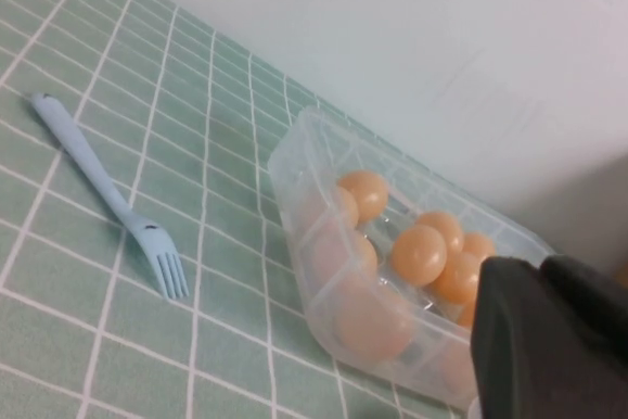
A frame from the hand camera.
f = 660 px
Is the egg at x=420, y=253 more than 1 inch wide, edge to edge?
[a] No
[b] Yes
[b] Yes
How far is the egg at x=420, y=253 from where the picture was taken?
[a] 8.4 inches
[b] 5.6 inches
[c] 12.8 inches
[d] 19.5 inches
[d] 19.5 inches
